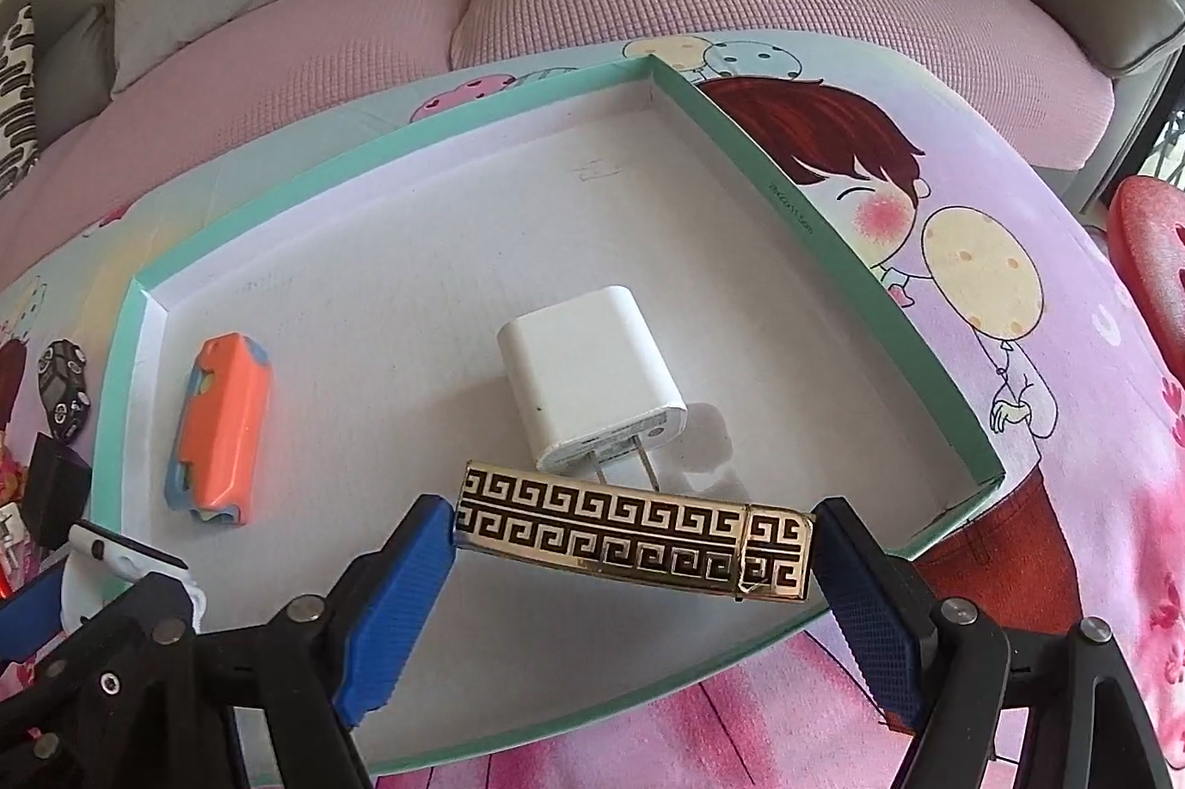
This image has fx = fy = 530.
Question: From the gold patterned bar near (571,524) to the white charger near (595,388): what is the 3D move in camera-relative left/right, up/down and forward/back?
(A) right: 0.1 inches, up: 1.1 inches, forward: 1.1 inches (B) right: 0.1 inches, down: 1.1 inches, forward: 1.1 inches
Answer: A

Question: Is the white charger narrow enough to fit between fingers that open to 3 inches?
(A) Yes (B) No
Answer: A

